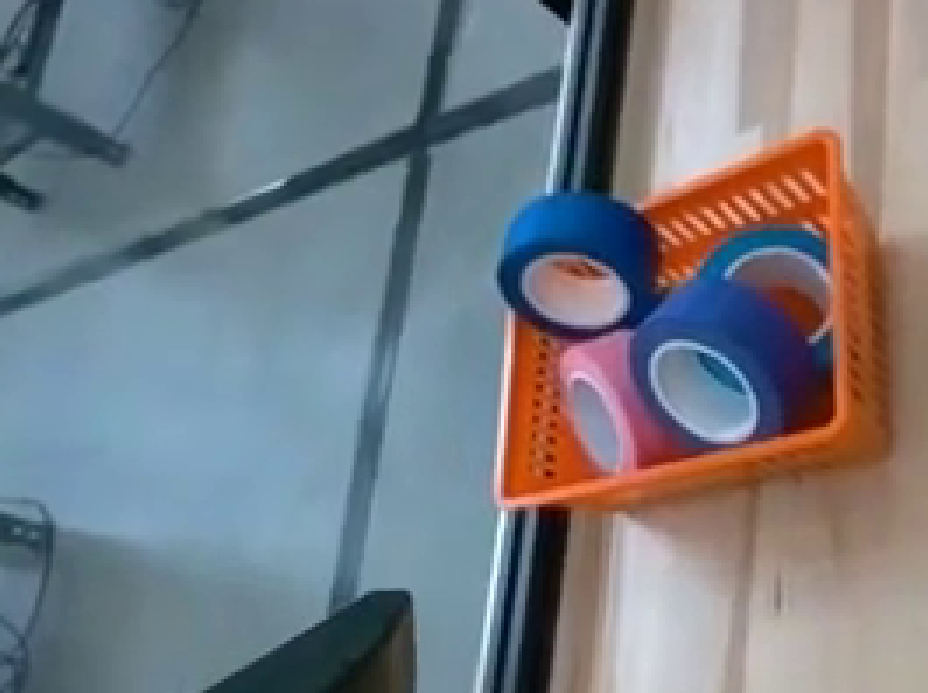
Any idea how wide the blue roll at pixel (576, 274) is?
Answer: 6.0 cm
